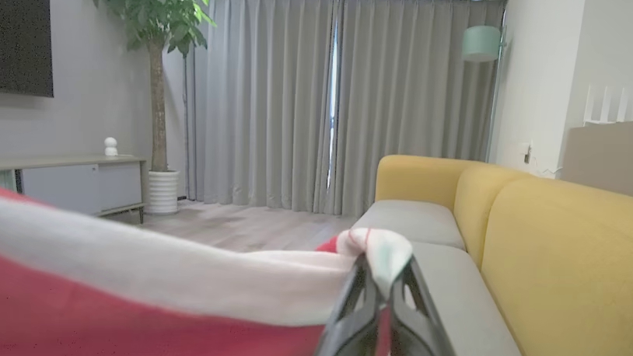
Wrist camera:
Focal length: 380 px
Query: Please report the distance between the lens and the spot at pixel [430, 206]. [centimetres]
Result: 243.5
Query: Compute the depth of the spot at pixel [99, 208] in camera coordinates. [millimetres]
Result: 2704
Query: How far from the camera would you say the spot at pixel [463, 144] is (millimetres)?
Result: 3484
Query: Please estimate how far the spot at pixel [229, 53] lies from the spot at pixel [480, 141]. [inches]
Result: 98.9
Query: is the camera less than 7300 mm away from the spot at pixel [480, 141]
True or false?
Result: true
